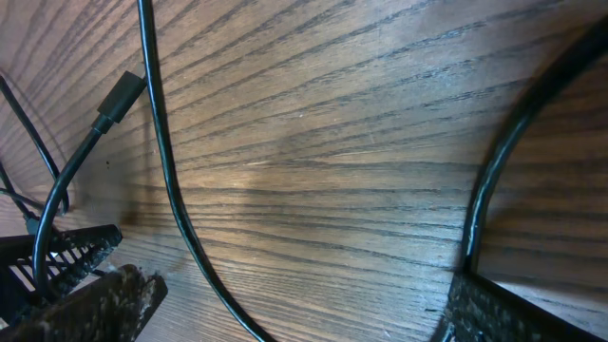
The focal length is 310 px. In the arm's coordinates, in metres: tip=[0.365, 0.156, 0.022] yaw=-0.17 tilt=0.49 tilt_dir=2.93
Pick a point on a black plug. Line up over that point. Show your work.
Black plug: pixel (120, 95)
Spot straight below the gripper: (339, 231)
Offset right in the image ≈ -0.100 m
Offset up in the image ≈ 0.046 m
Image right, in the arm's axes = (cos(yaw), sin(yaw)) = (cos(-0.17), sin(-0.17)) = (0.986, -0.169)
Image up, in the arm's axes = (-sin(yaw), cos(yaw)) = (0.169, 0.986)
Move = offset right × image right + offset up × image up = -0.100 × (0.986, -0.169) + 0.046 × (0.169, 0.986) = (-0.091, 0.062) m
Target = tip + move = (0.365, 0.156) + (-0.091, 0.062) = (0.274, 0.218) m
Length of the move = √((-0.091)² + 0.062²) = 0.110 m
Already lined up (within 0.02 m)? 0.110 ≥ 0.02, so no
